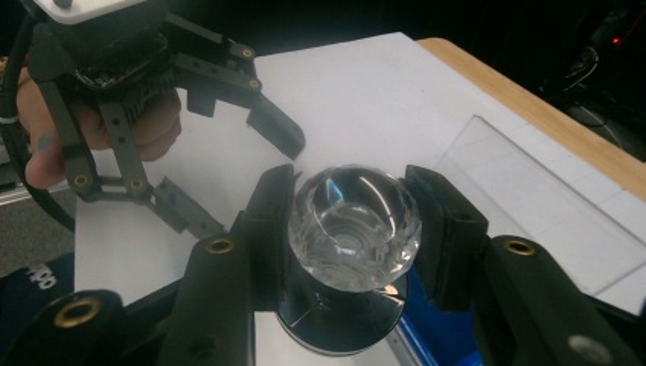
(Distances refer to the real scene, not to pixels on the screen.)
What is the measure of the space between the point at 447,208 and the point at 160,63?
166 mm

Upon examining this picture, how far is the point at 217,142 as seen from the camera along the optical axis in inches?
13.83

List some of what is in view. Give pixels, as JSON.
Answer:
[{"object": "clear faceted knob", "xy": [354, 218]}]

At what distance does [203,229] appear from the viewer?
16.4 cm

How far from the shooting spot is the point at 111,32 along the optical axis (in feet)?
0.467

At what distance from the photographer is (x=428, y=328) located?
0.217 meters

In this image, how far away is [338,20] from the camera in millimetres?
1195

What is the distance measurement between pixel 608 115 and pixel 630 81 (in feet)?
0.553

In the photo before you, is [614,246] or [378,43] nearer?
[614,246]

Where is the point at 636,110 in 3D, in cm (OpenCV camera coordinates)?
(147.0, -34.3, 153.7)

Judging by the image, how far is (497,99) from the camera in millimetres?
470

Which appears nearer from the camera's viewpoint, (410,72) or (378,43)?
(410,72)

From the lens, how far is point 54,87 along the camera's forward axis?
0.152m

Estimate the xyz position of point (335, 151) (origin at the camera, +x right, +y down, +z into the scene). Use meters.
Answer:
(0.015, -0.034, 0.352)

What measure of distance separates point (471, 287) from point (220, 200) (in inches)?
10.03

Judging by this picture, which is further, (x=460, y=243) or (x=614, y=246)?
(x=614, y=246)

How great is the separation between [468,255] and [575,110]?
2.078 metres

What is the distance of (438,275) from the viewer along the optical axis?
0.083 meters
